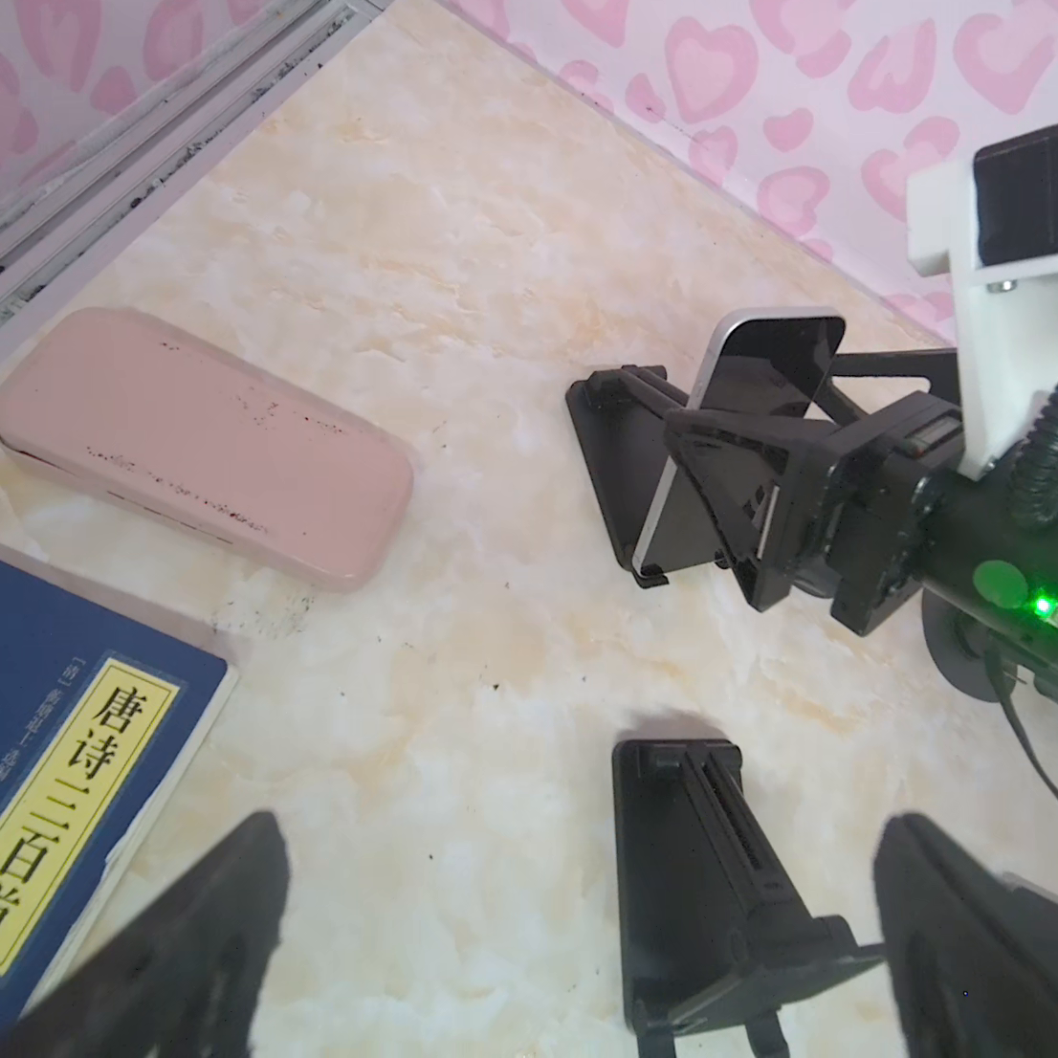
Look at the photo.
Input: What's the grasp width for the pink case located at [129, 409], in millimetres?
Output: 77 mm.
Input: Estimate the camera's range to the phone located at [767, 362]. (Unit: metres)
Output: 0.278 m.
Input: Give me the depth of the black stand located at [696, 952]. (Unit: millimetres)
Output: 294 mm.
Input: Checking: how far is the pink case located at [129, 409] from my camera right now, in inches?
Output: 10.8 in.
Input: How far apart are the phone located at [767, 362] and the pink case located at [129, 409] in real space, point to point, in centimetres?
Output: 27.4 cm.
